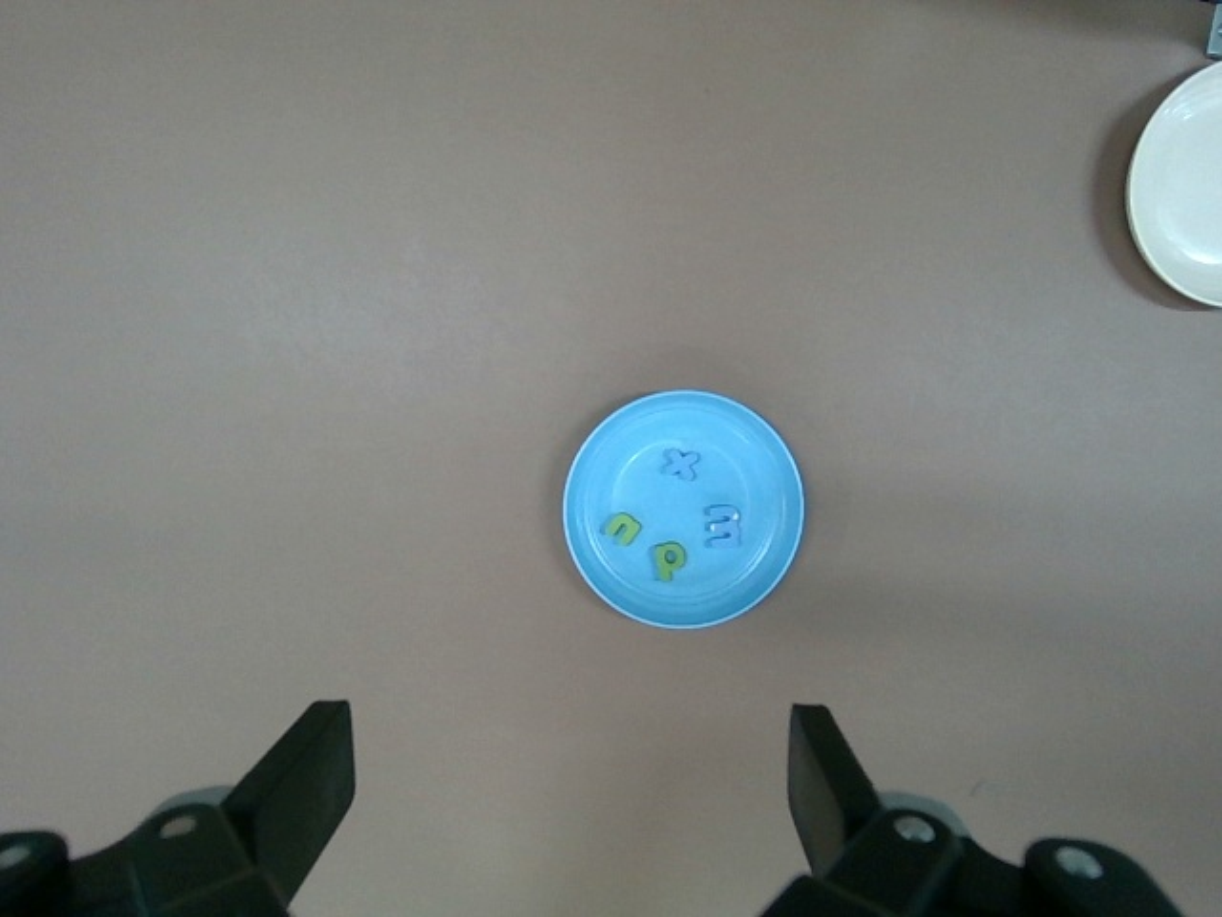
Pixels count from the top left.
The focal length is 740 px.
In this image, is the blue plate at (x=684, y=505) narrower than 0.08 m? nope
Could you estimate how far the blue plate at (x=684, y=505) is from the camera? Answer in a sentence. The blue plate at (x=684, y=505) is at a depth of 0.637 m.
